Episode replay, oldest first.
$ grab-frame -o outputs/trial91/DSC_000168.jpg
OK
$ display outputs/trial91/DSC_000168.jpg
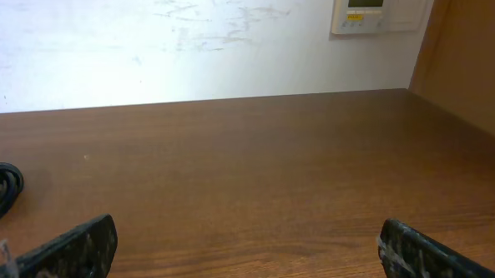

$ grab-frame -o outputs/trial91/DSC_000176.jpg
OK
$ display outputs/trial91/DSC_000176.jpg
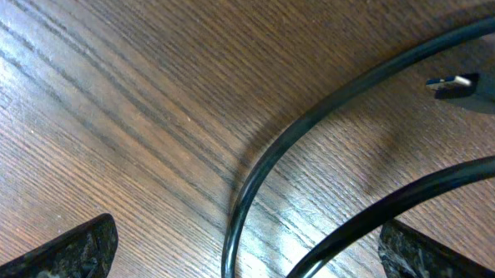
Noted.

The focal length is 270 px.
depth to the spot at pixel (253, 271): 0.125 m
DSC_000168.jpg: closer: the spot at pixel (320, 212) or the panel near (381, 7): The spot at pixel (320, 212)
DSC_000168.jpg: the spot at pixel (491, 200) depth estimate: 0.346 m
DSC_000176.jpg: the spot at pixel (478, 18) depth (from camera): 0.088 m
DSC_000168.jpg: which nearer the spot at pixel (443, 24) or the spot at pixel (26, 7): The spot at pixel (26, 7)
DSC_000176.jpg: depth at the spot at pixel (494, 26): 0.087 m
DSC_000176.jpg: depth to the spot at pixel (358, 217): 0.096 m
